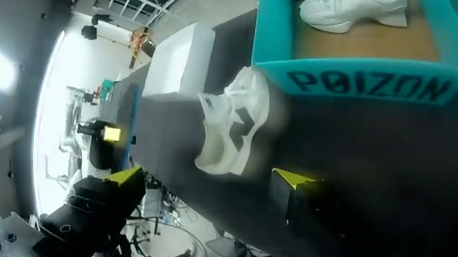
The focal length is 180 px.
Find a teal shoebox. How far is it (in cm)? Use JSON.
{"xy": [282, 66], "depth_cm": 24.8}
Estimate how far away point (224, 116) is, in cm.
38.1
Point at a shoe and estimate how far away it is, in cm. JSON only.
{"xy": [236, 113], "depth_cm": 39.2}
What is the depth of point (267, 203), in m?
0.350
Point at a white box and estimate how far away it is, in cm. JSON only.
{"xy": [190, 66], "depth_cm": 59.2}
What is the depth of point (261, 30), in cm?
29.4
